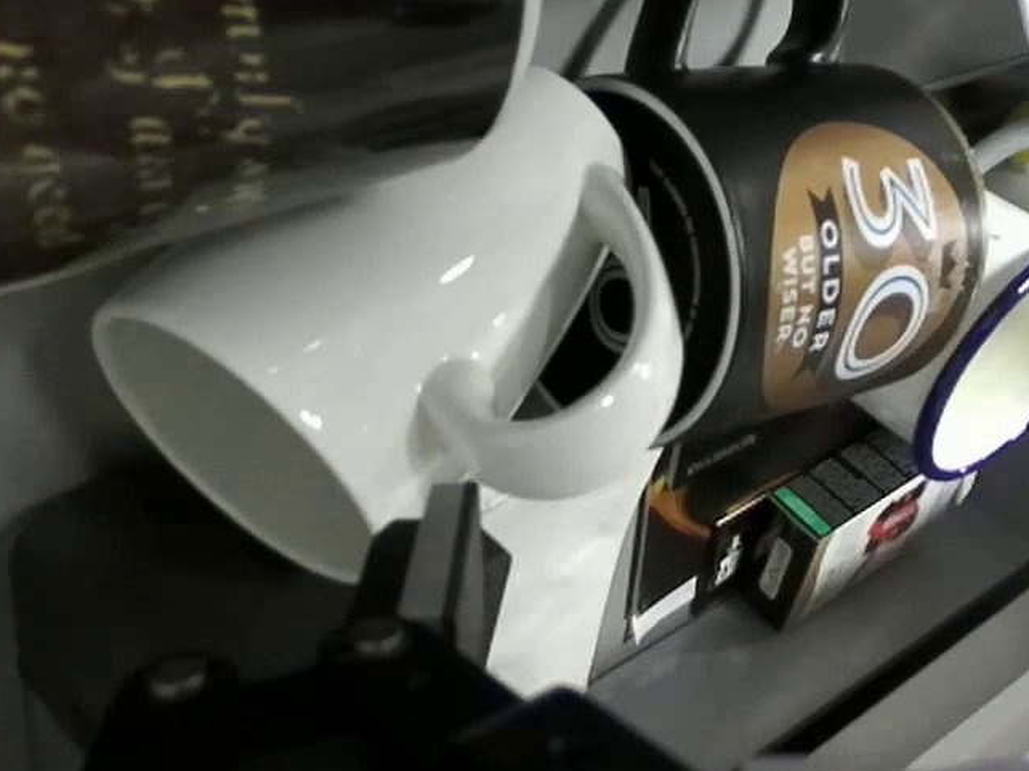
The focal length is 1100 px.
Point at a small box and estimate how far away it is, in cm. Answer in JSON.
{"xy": [839, 516], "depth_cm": 47.4}
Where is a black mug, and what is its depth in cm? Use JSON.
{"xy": [803, 180], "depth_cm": 23.0}
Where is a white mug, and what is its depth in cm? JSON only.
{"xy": [326, 345], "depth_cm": 18.0}
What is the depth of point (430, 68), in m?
0.141
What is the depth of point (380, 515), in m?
0.185
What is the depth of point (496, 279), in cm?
19.5
